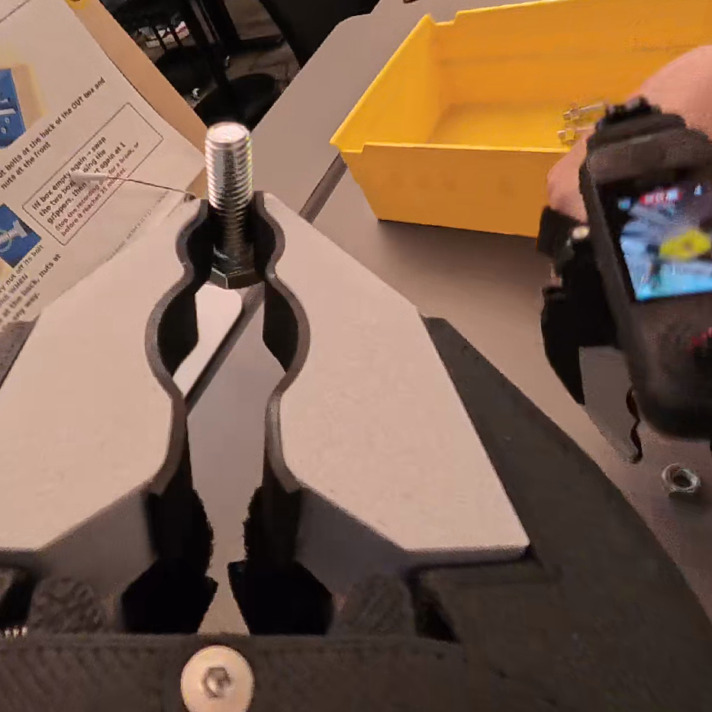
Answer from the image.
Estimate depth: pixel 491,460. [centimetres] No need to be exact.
8 centimetres.
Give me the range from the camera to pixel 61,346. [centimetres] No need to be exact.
8 centimetres.
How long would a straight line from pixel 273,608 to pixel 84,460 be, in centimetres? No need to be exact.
36 centimetres.
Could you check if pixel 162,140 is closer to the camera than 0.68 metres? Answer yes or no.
Yes.
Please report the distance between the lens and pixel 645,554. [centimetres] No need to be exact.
7 centimetres.
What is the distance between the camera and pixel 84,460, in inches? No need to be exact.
3 inches.
